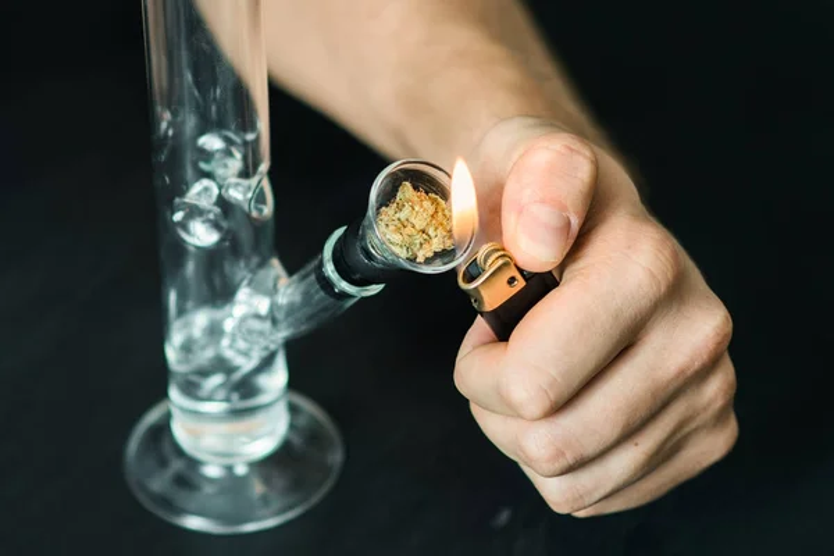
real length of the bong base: 7.3 cm
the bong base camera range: 58.2 cm
